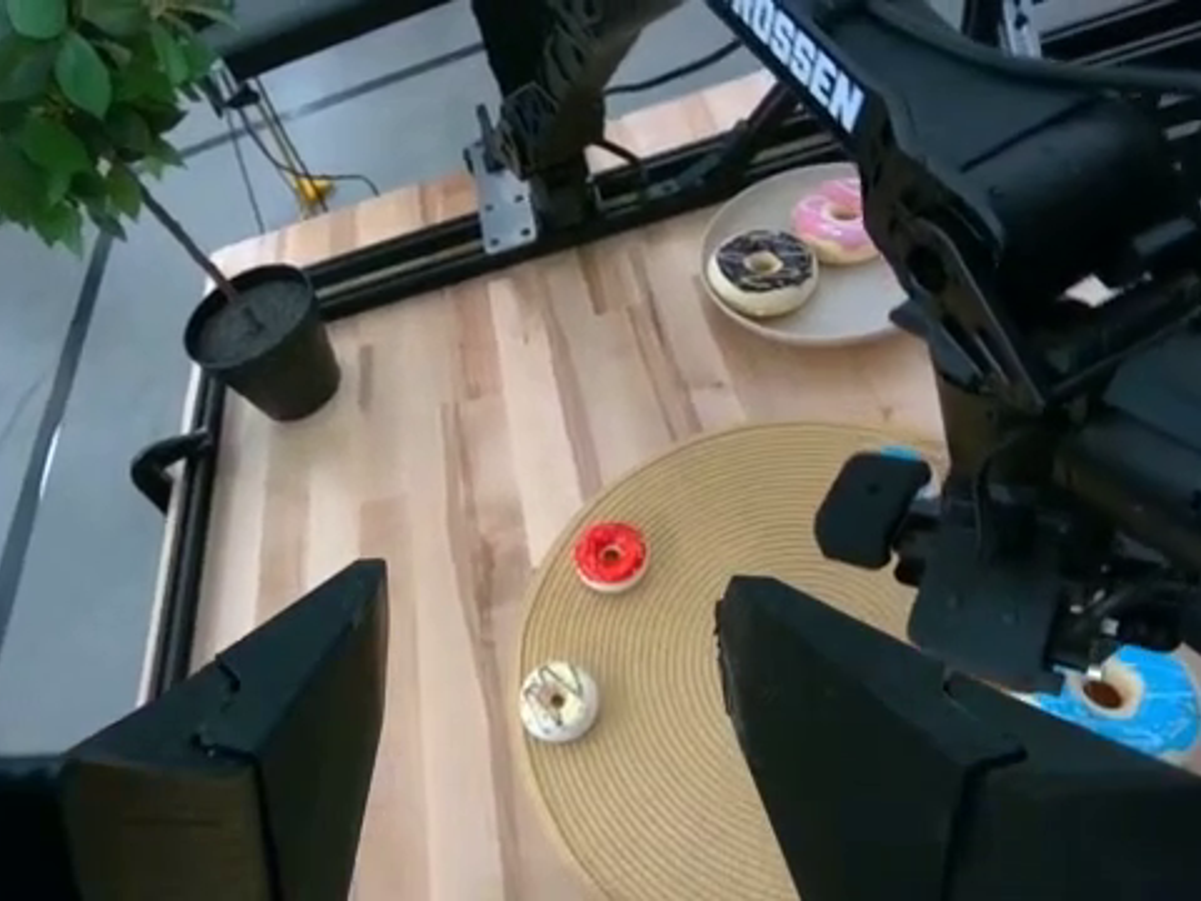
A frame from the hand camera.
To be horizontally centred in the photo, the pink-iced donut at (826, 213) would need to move left.
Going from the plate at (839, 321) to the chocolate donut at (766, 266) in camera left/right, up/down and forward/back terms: 48 millimetres to the left, 46 millimetres up and 20 millimetres forward.
